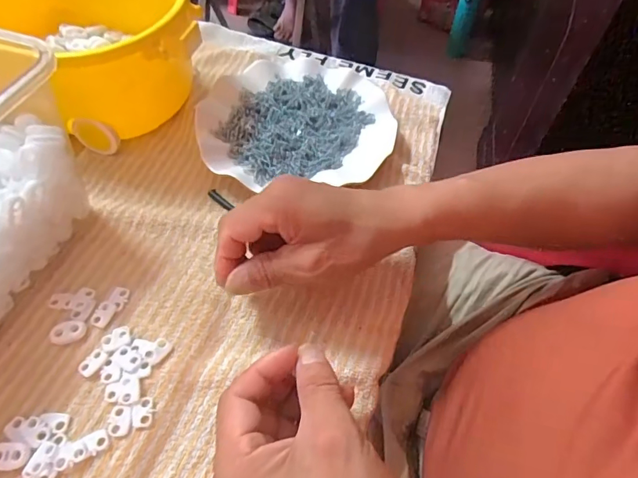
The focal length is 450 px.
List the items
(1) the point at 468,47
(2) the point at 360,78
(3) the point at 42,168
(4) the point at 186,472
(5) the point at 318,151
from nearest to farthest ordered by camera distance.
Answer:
(4) the point at 186,472, (3) the point at 42,168, (5) the point at 318,151, (2) the point at 360,78, (1) the point at 468,47

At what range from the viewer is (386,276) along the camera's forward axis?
355mm

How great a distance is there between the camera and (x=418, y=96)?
49.7 centimetres

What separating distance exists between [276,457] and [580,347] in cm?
18.0

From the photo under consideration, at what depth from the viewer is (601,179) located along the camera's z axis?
328 mm

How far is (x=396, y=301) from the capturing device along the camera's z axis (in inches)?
13.72

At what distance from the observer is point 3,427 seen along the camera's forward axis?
292mm

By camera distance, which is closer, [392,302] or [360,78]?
[392,302]

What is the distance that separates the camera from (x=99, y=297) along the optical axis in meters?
0.337

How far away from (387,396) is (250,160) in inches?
9.08

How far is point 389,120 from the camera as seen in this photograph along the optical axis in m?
0.435

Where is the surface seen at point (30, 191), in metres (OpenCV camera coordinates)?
(-0.185, -0.030, 0.299)

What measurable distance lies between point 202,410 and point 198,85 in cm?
33.7

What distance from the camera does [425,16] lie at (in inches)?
61.61

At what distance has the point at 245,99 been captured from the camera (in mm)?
449

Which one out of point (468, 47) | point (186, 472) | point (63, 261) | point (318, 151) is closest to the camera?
point (186, 472)

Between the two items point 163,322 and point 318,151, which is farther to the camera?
point 318,151

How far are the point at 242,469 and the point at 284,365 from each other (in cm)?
5.8

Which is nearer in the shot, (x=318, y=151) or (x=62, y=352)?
(x=62, y=352)

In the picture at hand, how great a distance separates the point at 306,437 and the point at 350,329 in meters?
0.119

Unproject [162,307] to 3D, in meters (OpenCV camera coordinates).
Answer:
(-0.115, 0.051, 0.338)

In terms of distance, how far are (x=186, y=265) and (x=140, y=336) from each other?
64 mm

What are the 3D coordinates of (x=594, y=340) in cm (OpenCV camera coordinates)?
(15.8, 5.9, 25.0)
